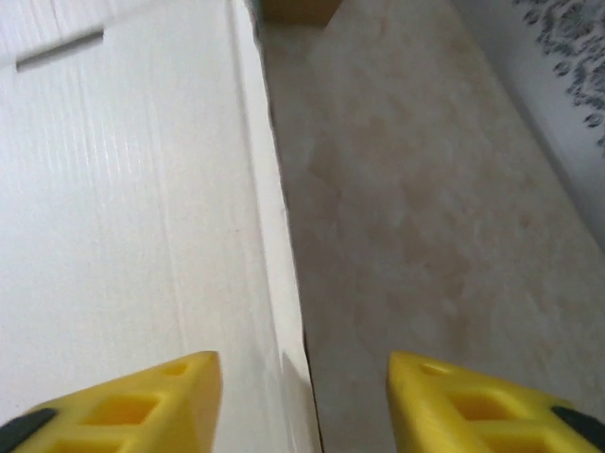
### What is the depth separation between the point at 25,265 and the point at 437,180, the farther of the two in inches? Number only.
7.1

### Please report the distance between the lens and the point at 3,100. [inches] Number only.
5.1

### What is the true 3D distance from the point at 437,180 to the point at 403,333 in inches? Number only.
5.2

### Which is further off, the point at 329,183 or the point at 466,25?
point at 466,25

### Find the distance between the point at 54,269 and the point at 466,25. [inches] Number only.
17.3

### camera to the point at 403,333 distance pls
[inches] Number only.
10.2

